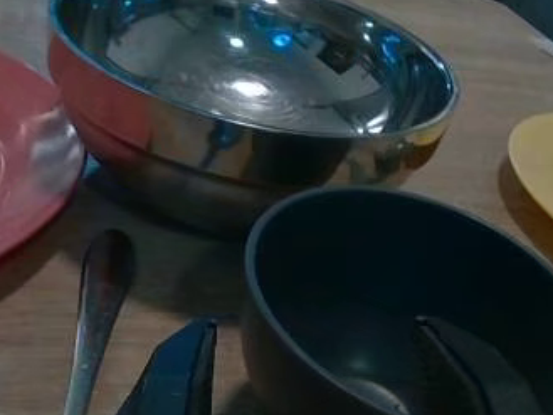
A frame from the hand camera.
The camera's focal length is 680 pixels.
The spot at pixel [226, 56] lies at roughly 34 centimetres from the camera.
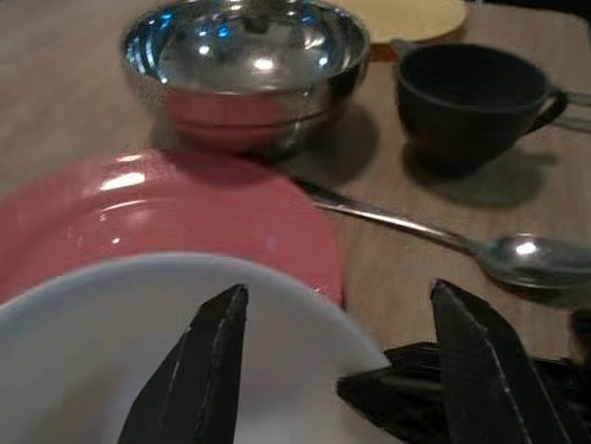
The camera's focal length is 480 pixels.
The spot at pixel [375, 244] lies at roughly 27 centimetres from the camera.
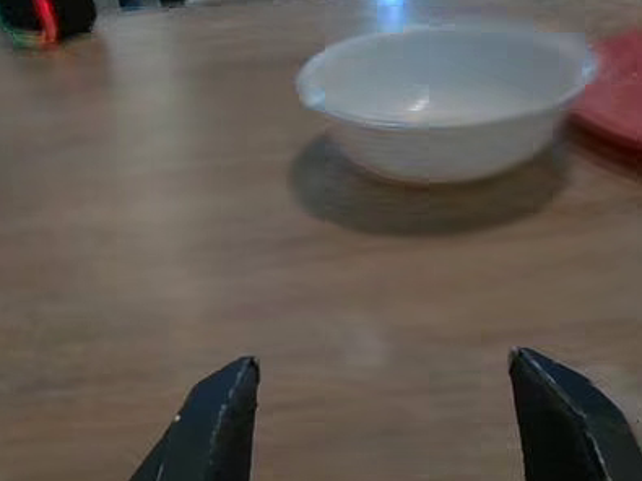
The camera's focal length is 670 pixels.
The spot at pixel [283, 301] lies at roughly 28 centimetres from the camera.
